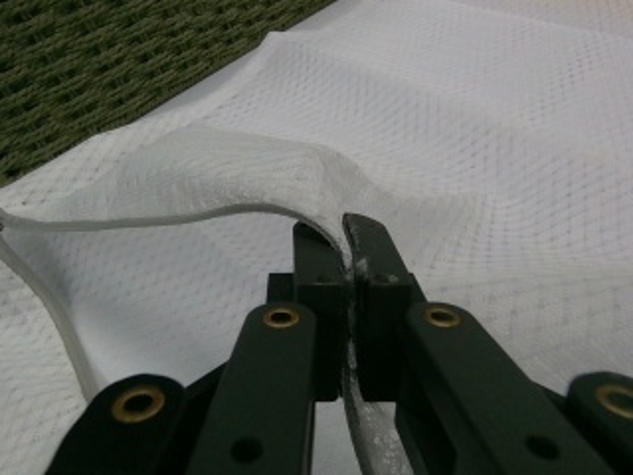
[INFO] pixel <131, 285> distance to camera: 19.9 centimetres
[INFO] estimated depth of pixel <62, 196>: 22.9 centimetres
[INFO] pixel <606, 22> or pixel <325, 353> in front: Pixel <325, 353>
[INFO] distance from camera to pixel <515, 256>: 18.5 centimetres
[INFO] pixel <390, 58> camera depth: 30.3 centimetres
